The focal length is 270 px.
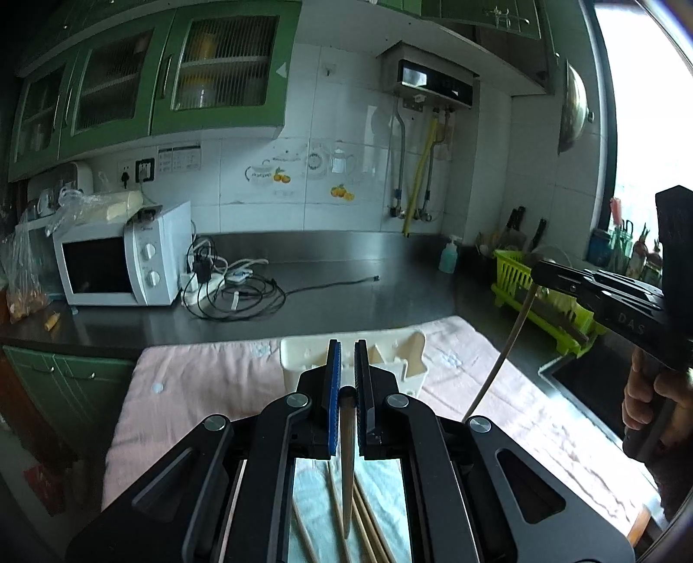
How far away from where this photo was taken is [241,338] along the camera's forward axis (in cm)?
55.7

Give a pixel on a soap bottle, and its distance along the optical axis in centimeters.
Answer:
(448, 256), 106.9 centimeters

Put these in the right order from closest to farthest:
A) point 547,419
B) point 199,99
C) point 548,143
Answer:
point 547,419 < point 199,99 < point 548,143

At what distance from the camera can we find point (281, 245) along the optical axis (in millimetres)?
1004

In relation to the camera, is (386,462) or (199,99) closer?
(386,462)

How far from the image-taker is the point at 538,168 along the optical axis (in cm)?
85.9

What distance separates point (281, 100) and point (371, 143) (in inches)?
19.82

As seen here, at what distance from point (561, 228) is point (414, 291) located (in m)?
0.674

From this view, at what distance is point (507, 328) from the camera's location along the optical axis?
2.279 feet

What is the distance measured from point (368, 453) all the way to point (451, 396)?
43.7cm

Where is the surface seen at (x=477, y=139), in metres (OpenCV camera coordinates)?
(0.541, -0.593, 0.919)

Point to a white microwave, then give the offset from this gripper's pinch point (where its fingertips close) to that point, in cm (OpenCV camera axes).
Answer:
(126, 260), offset (-56.7, -8.4, 37.3)

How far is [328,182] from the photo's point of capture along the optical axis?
98.2 centimetres

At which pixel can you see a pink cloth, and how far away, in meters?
(195,390), 0.373 meters

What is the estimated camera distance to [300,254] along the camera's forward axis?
1040 mm

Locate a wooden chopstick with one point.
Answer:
[348,468]

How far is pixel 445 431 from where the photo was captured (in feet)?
0.223

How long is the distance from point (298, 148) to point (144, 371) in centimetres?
86.4

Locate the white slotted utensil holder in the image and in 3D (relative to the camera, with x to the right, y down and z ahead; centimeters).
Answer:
(392, 353), at (6.2, 10.6, 37.1)

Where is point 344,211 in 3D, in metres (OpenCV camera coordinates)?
(-0.020, -0.275, 1.051)

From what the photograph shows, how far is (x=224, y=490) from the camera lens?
0.153 feet

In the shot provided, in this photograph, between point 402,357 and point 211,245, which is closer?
point 402,357
